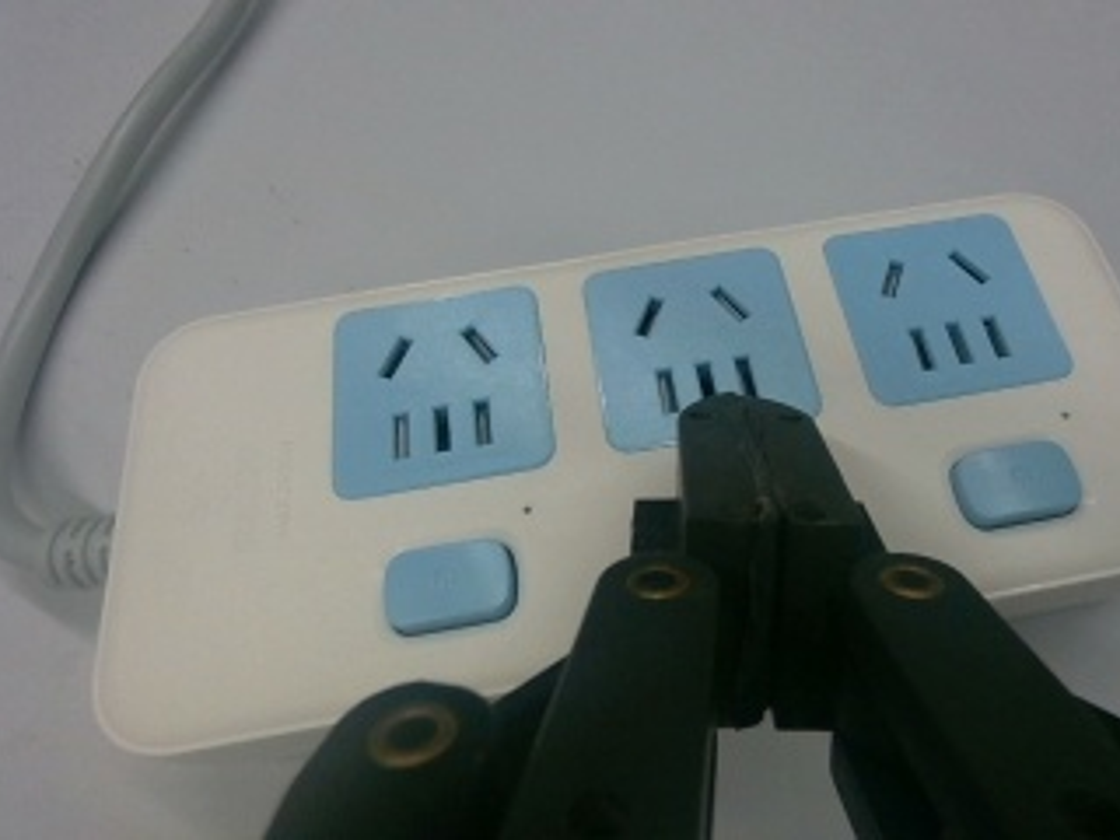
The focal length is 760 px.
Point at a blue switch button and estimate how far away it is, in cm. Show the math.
Position in the image: (1013, 481)
Opposite edges: (958, 496), (1074, 472)
Apparent size = √((1074 - 958)² + (496 - 472)²) = 118 px
True size ≈ 1.8 cm
Distance = focal length × true size / apparent size = 760 × 1.8 / 118 = 11.6 cm
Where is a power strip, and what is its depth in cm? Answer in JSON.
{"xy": [400, 442], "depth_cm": 11.8}
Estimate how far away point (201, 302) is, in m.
0.166
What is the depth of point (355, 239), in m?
0.174
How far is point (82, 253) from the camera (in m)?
0.169
